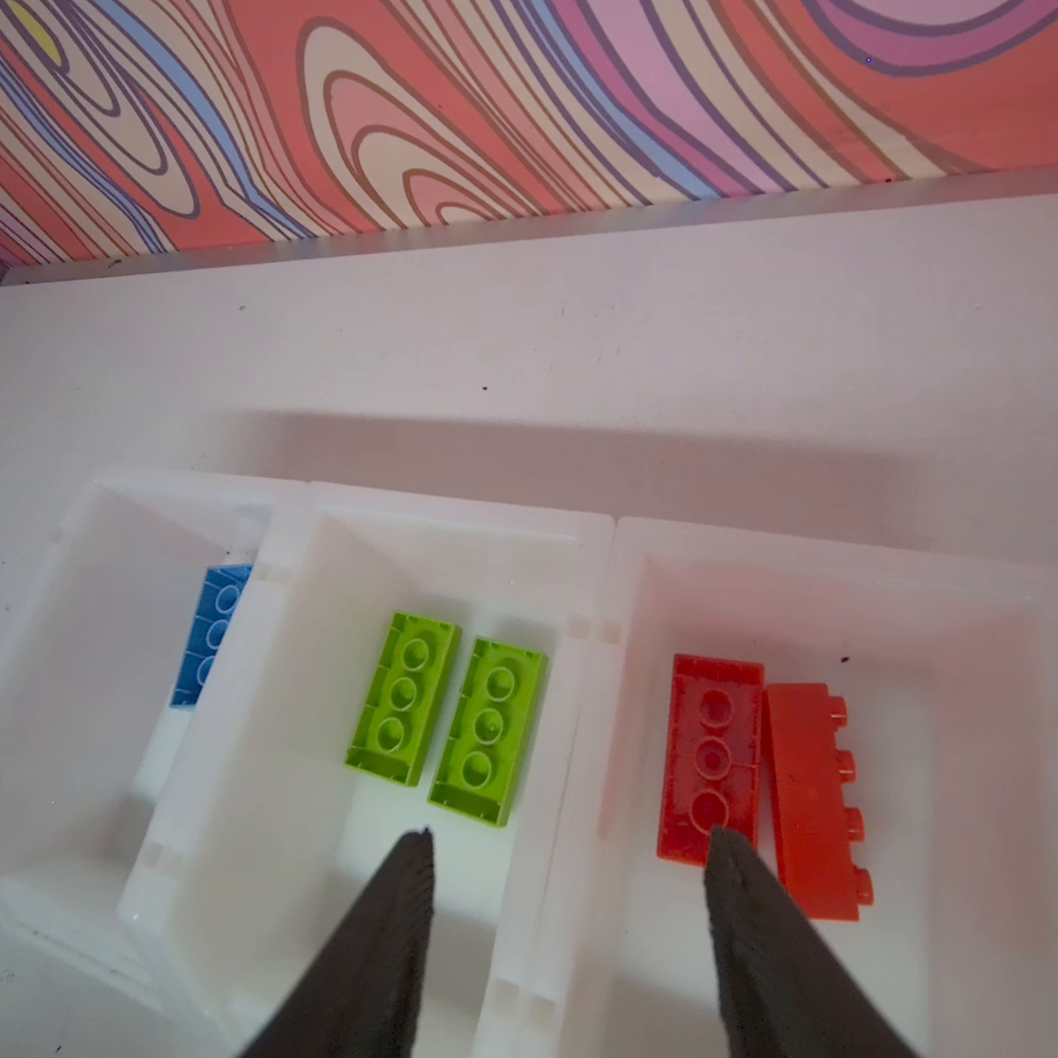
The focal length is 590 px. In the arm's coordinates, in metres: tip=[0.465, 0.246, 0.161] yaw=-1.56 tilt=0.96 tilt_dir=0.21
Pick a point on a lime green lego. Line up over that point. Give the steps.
Lime green lego: pixel (409, 685)
Going straight down, the gripper lands at: (651, 850)
Gap right in the picture ≈ -0.101 m
Gap up in the picture ≈ 0.060 m
Picture right, in the arm's axes = (cos(yaw), sin(yaw)) = (cos(-1.56), sin(-1.56)) = (0.011, -1.000)
Picture up, in the arm's axes = (-sin(yaw), cos(yaw)) = (1.000, 0.011)
Move = gap right × picture right + gap up × picture up = -0.101 × (0.011, -1.000) + 0.060 × (1.000, 0.011) = (0.059, 0.102) m
Goal = tip + move = (0.465, 0.246) + (0.059, 0.102) = (0.524, 0.348) m
Distance to move = √(0.059² + 0.102²) = 0.118 m
Lined up already (within 0.02 m)? 0.118 ≥ 0.02, so no
